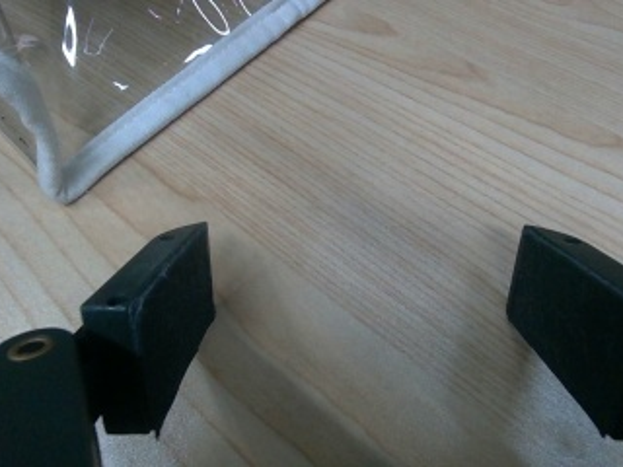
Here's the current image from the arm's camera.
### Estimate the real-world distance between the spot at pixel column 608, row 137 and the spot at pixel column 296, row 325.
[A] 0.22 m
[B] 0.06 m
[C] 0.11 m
C

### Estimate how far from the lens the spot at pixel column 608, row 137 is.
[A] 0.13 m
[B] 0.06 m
A

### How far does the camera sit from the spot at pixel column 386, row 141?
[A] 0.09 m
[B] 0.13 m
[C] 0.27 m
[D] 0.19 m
B

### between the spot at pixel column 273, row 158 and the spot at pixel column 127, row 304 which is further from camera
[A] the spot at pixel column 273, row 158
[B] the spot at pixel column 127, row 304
A

